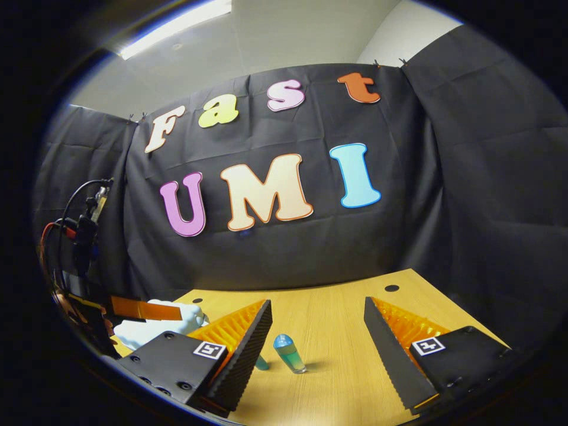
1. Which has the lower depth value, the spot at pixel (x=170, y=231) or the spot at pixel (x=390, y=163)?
The spot at pixel (x=390, y=163), by the look of it.
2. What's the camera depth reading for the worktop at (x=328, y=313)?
The depth is 54.5 centimeters.
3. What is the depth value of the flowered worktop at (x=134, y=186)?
I can't see the flowered worktop here.
